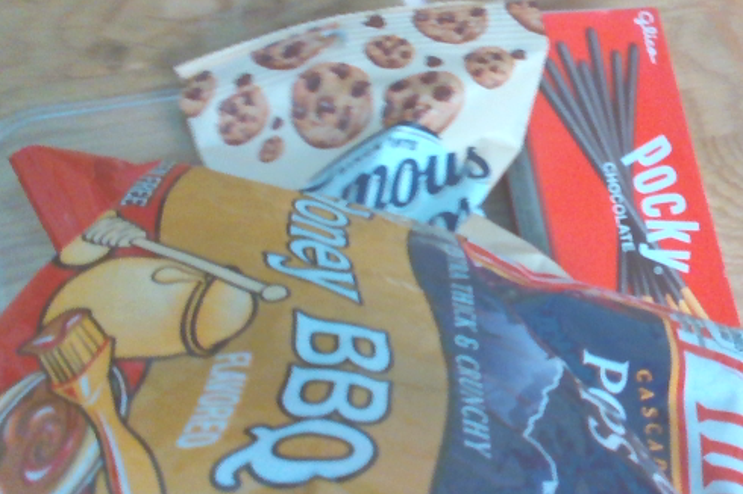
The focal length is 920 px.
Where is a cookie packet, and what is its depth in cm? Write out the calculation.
Location: (338, 81)
Edge pixels: (195, 139), (530, 108)
Apparent span = sqrt((530 - 195)^2 + (139 - 108)^2) = 336 px
Actual span: about 11.1 cm
Distance from the camera = focal length * actual span / apparent span = 920 * 11.1 / 336 = 30.4 cm
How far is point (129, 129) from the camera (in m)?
0.316
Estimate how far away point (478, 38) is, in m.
0.318
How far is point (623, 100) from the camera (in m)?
0.333
